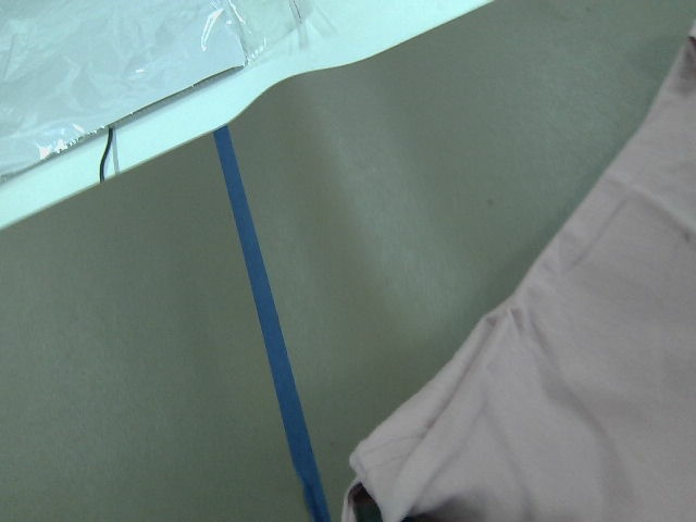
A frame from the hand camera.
how far away is the point at (586, 52) from the camera in this shot about 265 mm
i need the depth for the point at (420, 464) about 197 mm
What's the depth to the point at (401, 414)? about 211 mm
